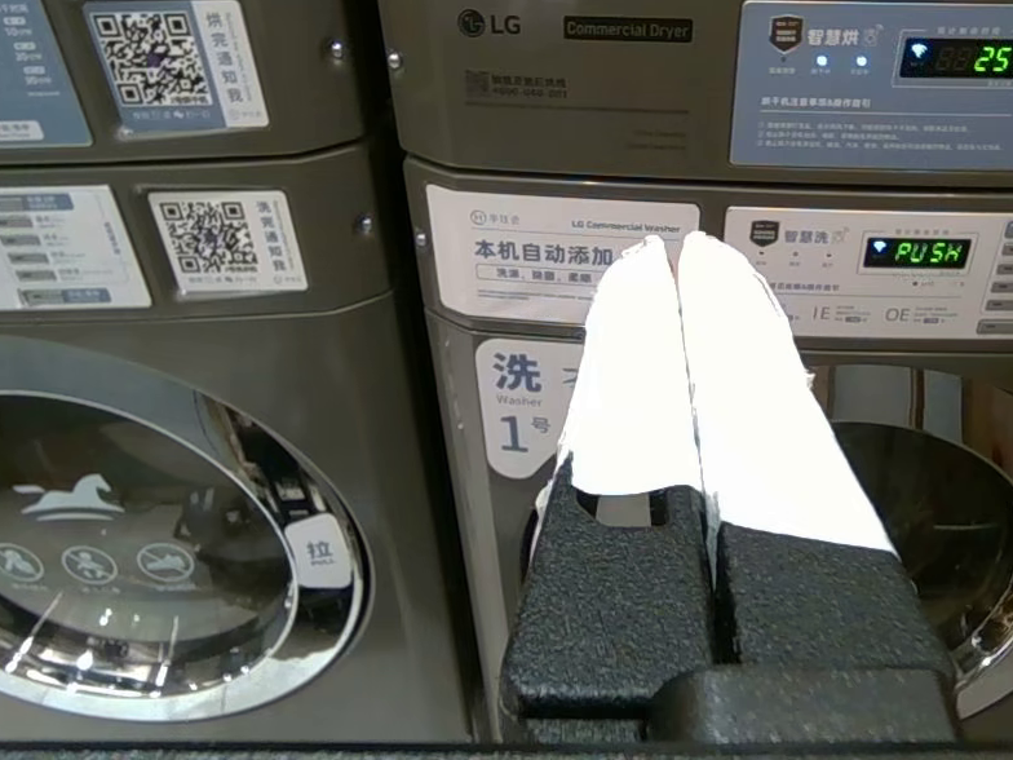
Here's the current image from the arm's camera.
For the display at (932, 57) and the QR label at (225, 228), which is farther from the camera?
QR label
Tell me how wide the QR label at (225, 228) is. Give it in centimeters. Leave out the unit.
9.7
